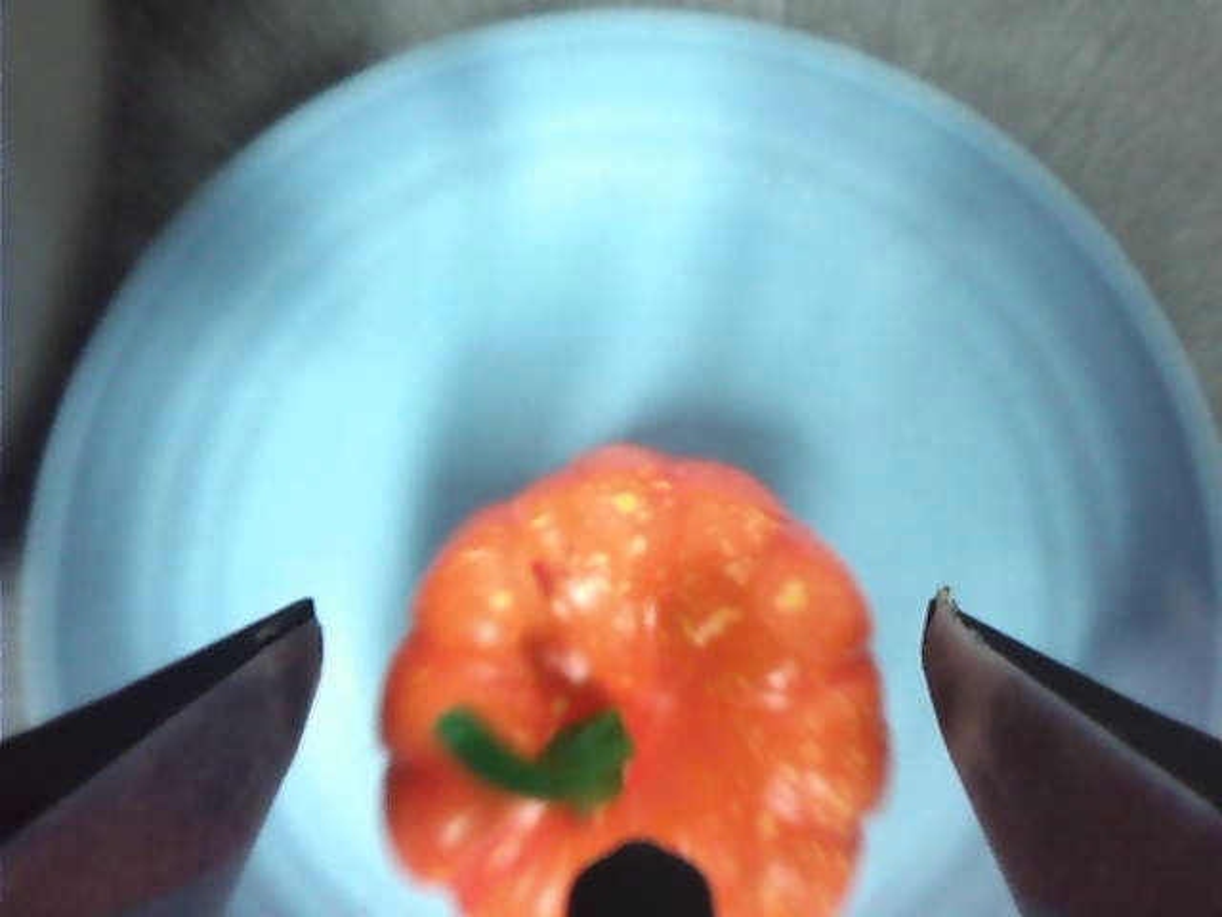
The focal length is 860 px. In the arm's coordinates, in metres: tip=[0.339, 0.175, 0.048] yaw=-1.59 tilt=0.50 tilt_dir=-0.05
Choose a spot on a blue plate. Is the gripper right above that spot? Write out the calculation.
Blue plate: pixel (554, 237)
Where the gripper would land: (625, 622)
Gap right in the image ≈ -0.014 m
Gap up in the image ≈ 0.074 m
Image right, in the arm's axes = (cos(yaw), sin(yaw)) = (cos(-1.59), sin(-1.59)) = (-0.019, -1.000)
Image up, in the arm's axes = (-sin(yaw), cos(yaw)) = (1.000, -0.019)
Move = gap right × image right + gap up × image up = -0.014 × (-0.019, -1.000) + 0.074 × (1.000, -0.019) = (0.074, 0.013) m
New position = tip + move = (0.339, 0.175) + (0.074, 0.013) = (0.413, 0.188) m
Length of the move = √(0.074² + 0.013²) = 0.075 m
Lined up (within 0.02 m)? 0.075 ≥ 0.02, so no
